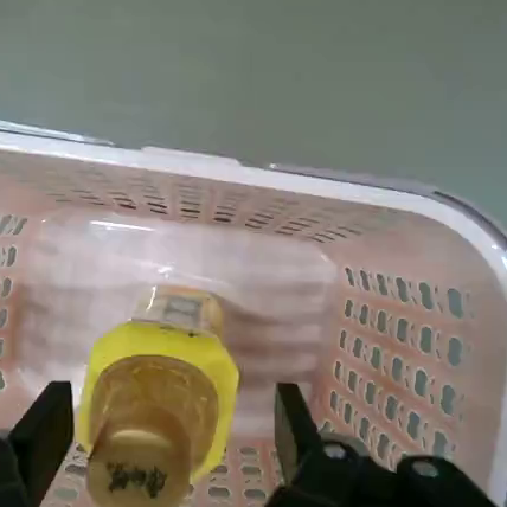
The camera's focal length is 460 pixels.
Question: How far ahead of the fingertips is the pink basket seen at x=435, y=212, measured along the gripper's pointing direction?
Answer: 0.031 m

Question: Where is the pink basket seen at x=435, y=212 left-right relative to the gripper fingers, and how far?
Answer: right 0.099 m

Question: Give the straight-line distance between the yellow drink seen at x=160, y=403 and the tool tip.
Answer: 0.011 m

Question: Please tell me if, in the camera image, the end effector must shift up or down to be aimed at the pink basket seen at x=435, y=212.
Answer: up

